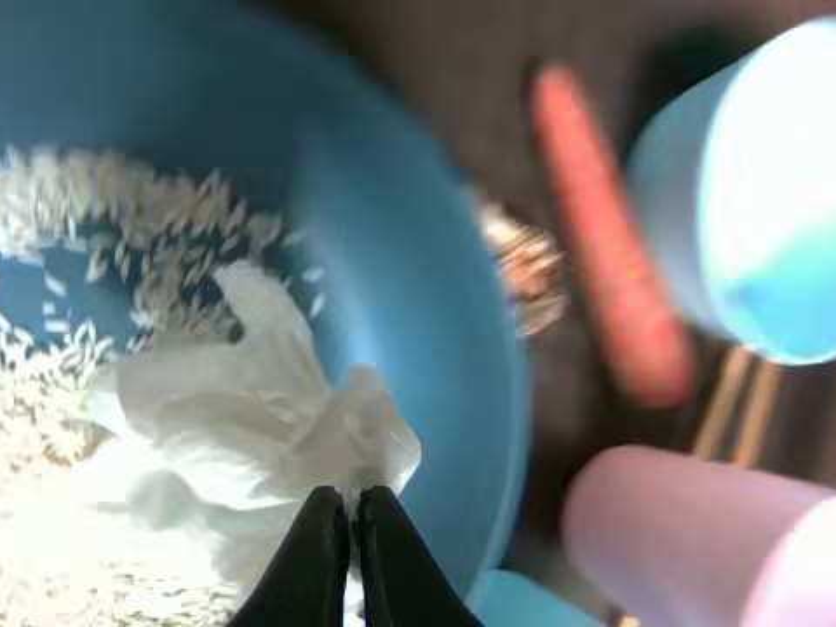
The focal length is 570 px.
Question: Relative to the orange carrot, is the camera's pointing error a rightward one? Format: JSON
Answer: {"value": "no"}

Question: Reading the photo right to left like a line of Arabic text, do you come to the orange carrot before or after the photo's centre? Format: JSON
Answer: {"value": "before"}

